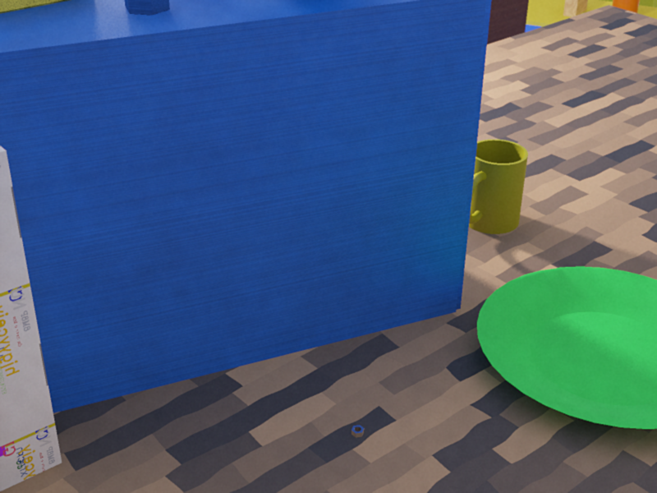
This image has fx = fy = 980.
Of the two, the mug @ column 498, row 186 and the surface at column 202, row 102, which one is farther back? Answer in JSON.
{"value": "mug @ column 498, row 186"}
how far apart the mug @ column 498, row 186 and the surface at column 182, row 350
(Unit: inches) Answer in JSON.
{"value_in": 16.5}
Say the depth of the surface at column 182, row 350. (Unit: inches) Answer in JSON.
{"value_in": 34.6}
